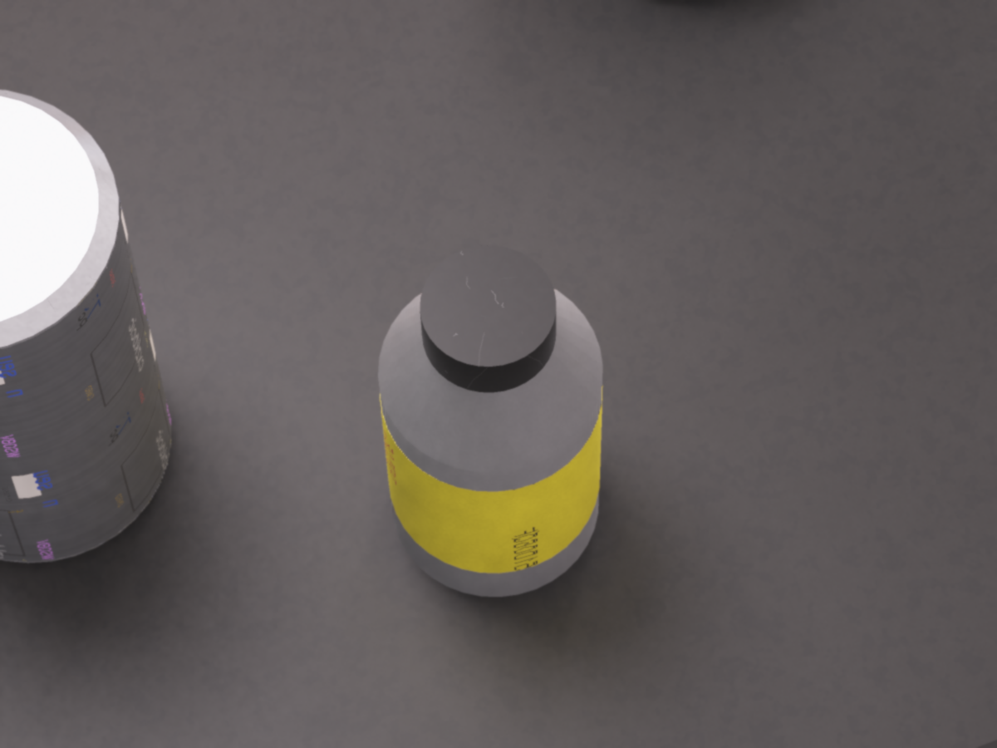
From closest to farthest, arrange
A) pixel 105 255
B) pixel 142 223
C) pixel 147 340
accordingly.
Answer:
pixel 105 255, pixel 147 340, pixel 142 223

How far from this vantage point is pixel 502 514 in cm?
77.7

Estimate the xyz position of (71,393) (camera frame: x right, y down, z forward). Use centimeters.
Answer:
(-9.6, 0.4, 75.3)

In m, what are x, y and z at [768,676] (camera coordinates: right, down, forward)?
(0.065, 0.073, 0.811)

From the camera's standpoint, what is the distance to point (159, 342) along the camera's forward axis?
0.854 meters

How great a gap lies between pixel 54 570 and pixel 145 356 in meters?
0.071

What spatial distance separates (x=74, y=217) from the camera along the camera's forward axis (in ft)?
2.396

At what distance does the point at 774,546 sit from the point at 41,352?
198 millimetres

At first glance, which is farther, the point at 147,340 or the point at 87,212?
the point at 147,340

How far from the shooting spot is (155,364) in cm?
80.5

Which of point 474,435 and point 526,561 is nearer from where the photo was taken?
point 474,435

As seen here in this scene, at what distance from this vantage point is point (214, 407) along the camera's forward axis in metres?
0.845

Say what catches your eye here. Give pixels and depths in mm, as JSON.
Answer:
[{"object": "bottle", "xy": [492, 425], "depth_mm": 750}]

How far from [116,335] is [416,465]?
0.244ft

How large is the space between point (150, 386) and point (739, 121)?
0.181 m

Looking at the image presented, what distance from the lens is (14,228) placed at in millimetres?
729

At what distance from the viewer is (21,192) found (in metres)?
0.733

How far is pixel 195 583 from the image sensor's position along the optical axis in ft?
2.704
